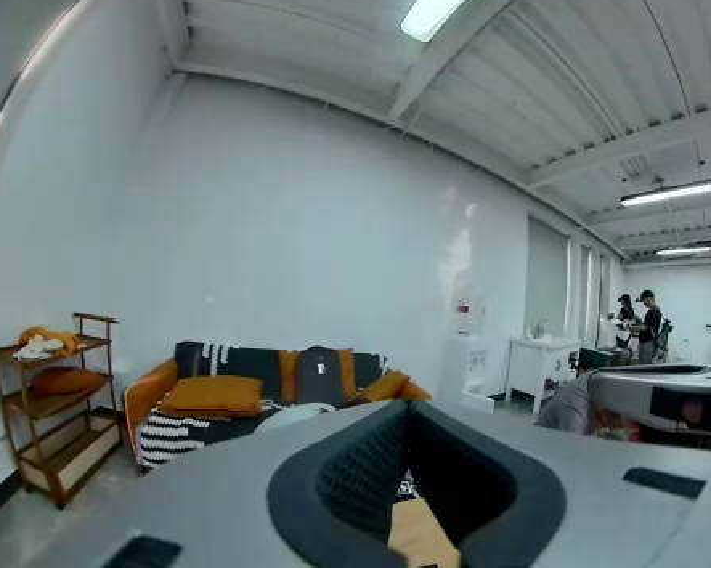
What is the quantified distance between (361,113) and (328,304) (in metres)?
2.073

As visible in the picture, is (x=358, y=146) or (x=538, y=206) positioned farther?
(x=538, y=206)

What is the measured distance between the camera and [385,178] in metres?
2.587

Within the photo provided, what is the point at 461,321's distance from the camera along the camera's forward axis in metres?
2.499

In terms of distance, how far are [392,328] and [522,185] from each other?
9.613ft

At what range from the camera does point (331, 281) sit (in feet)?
7.917

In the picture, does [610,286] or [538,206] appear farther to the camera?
[610,286]

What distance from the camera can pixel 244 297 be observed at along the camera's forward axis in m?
2.194

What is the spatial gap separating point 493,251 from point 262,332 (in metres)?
3.009

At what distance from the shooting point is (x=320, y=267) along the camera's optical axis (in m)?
2.387

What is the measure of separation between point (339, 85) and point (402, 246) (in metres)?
1.886

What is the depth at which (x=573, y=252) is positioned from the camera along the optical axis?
373.3 centimetres

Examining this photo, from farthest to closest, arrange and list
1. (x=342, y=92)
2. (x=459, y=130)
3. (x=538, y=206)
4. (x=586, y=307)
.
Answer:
(x=586, y=307) → (x=538, y=206) → (x=459, y=130) → (x=342, y=92)

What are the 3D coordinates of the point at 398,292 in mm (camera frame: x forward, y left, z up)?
(2597, -464, -96)

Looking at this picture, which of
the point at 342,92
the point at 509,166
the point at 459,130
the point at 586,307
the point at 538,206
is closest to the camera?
the point at 342,92

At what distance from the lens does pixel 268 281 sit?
2.257m

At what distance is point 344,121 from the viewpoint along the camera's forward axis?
2.454m

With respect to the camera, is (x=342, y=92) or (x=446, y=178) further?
(x=446, y=178)

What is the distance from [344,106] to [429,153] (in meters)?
1.187

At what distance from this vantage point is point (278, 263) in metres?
2.280

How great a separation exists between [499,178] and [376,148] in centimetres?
203.7

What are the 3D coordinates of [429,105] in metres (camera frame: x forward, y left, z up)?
(2.263, -0.738, 2.026)

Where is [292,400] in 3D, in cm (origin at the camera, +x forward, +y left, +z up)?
(190.3, 53.1, -93.4)
